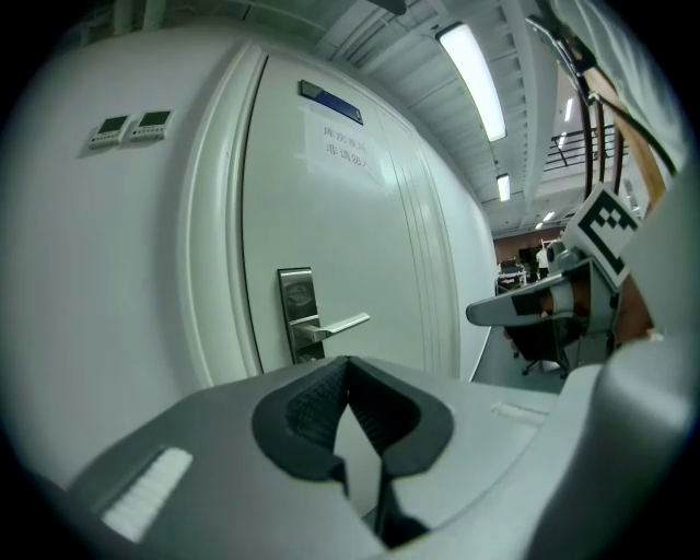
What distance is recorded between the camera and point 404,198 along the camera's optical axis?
610 millimetres

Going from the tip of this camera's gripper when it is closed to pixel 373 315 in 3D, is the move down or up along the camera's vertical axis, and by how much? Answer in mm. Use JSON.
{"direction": "down", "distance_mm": 43}

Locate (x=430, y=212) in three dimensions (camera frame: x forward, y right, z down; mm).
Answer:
(763, 413, -344)

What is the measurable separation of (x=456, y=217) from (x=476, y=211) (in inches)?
60.41

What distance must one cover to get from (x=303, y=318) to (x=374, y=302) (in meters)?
0.21

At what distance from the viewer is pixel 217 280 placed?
0.22 m

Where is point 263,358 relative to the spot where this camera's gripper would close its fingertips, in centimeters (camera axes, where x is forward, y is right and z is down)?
(14.6, -16.1, 8.6)

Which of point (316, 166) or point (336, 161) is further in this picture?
point (336, 161)

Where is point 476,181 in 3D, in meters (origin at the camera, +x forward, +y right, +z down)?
(2.194, 2.194, -1.714)

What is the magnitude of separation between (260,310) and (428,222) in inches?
30.47

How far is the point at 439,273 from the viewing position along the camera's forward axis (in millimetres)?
737

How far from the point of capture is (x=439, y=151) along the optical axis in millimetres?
1262

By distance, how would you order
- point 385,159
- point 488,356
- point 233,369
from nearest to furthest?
point 233,369
point 385,159
point 488,356

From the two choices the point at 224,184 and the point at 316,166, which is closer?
the point at 224,184

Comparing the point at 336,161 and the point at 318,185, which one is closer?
the point at 318,185

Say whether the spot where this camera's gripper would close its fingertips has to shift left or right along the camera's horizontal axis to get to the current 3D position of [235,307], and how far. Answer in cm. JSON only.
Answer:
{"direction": "left", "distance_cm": 19.8}

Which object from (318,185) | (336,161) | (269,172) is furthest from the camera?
(336,161)

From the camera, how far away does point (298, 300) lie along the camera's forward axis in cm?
30.0

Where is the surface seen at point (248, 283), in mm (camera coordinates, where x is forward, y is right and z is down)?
(257, -173, 7)

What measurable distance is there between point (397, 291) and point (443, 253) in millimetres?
486

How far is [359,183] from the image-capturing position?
454mm

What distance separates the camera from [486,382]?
1.12 meters

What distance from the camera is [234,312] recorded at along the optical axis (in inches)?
9.40

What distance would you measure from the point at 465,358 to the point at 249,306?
1.37 meters

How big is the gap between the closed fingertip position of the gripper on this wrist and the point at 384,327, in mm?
368

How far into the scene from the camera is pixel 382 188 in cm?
52.4

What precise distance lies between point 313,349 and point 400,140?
1020 millimetres
